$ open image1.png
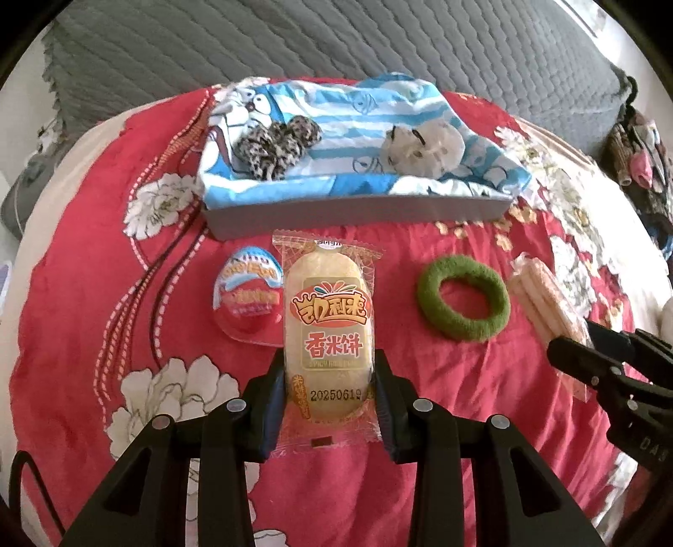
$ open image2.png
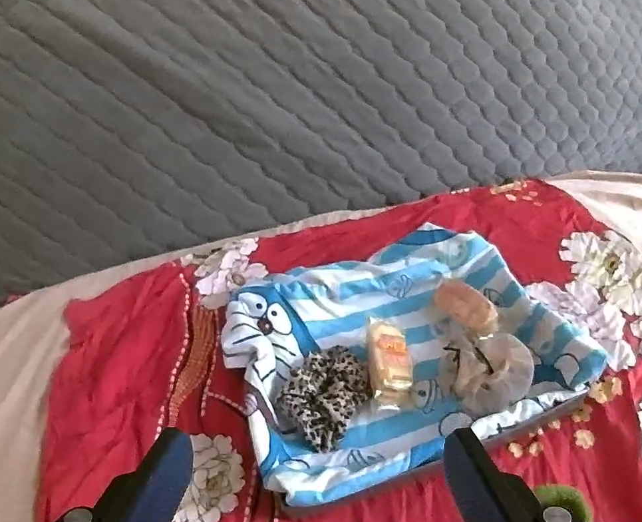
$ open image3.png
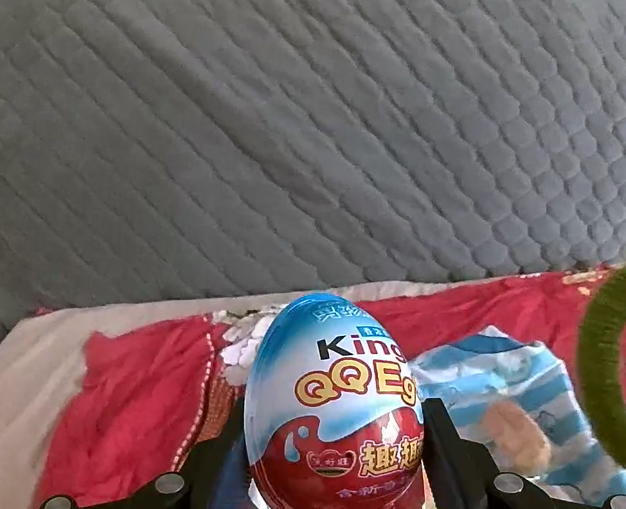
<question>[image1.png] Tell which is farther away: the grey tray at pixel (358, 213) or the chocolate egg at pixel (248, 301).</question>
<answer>grey tray</answer>
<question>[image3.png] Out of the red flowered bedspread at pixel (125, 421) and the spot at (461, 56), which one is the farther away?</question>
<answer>spot at (461, 56)</answer>
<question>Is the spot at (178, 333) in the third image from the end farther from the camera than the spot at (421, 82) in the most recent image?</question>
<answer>No.</answer>
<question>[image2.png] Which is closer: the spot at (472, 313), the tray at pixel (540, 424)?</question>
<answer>tray at pixel (540, 424)</answer>
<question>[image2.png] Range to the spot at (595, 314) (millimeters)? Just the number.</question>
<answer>423</answer>
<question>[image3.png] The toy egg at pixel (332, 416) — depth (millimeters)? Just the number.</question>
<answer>87</answer>
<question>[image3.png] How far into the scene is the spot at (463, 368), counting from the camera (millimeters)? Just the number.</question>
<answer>362</answer>
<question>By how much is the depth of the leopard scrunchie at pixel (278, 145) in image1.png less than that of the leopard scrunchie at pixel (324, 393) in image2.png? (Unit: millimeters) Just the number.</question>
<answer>129</answer>
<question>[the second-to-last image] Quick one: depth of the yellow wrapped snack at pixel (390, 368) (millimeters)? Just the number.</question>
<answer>367</answer>
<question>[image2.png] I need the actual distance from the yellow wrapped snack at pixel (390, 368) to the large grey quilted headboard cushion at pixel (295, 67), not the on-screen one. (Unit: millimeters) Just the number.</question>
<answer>451</answer>
